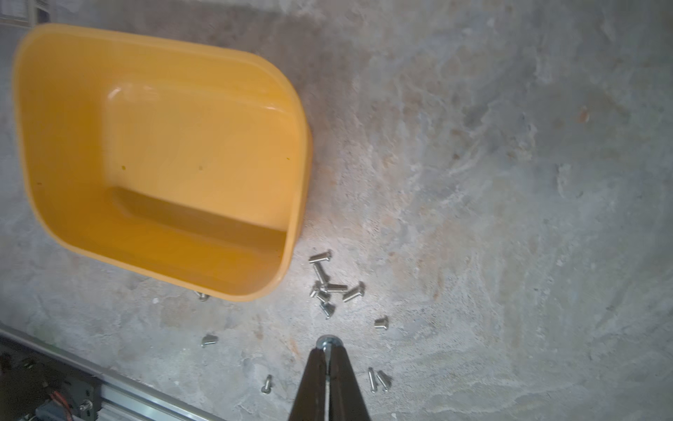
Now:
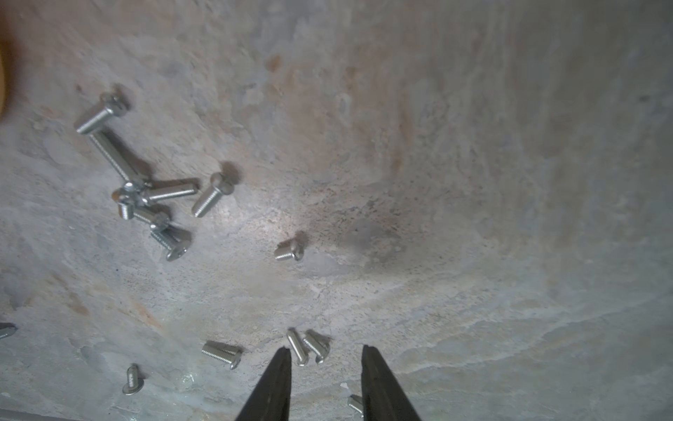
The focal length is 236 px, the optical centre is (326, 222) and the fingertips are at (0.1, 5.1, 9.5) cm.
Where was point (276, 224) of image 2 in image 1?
[377, 311]
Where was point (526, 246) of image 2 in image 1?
[497, 343]
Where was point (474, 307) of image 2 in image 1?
[473, 373]
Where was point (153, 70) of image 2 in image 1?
[345, 248]
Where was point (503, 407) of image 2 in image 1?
out of view
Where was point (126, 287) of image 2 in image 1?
[290, 328]
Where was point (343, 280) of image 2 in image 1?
[404, 344]
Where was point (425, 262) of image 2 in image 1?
[447, 342]
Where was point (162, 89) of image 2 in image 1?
[346, 254]
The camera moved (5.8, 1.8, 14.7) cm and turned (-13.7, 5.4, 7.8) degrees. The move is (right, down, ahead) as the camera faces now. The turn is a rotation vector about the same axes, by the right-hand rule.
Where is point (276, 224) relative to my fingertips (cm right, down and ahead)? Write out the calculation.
In image 1: (377, 311)
Lens distortion: small
Corrected for the turn = (377, 311) rotated by (13.7, -5.4, -7.8) degrees = (359, 244)
Disparity in x = 359 − 276 = 83 px
Pixels from centre = 359 − 326 = 33 px
Depth = (focal length × move right − pixels from centre × move ahead) / disparity = (236 × 5.8 − 33 × 14.7) / 83 = (1368.8 − 485.1) / 83 = 883.7 / 83 = 10.6 cm
Right of the camera = (x − centre x) × depth / focal length = (276 − 326) × 10.6 / 236 = -2.2 cm
Down from the camera = (y − centre y) × depth / focal length = (224 − 222) × 10.6 / 236 = 0.1 cm
Offset = (right, down, depth) − fingertips = (-2.2, 0.1, 10.6) − (0.1, 5.1, 9.5) = (-2.3, -5.0, 1.1) cm
Between the fingers? no
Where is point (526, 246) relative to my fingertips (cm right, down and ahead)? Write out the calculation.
In image 1: (497, 343)
Lens distortion: small
Corrected for the turn = (497, 343) rotated by (13.7, -5.4, -7.8) degrees = (464, 255)
Disparity in x = 464 − 526 = -62 px
Pixels from centre = 464 − 326 = 138 px
Depth = (focal length × move right − pixels from centre × move ahead) / disparity = (236 × 5.8 − 138 × 14.7) / (-62) = (1368.8 − 2028.6) / (-62) = -659.8 / (-62) = 10.6 cm
Right of the camera = (x − centre x) × depth / focal length = (526 − 326) × 10.6 / 236 = 9.0 cm
Down from the camera = (y − centre y) × depth / focal length = (246 − 222) × 10.6 / 236 = 1.1 cm
Offset = (right, down, depth) − fingertips = (9.0, 1.1, 10.6) − (0.1, 5.1, 9.5) = (8.9, -4.0, 1.1) cm
Between the fingers? no
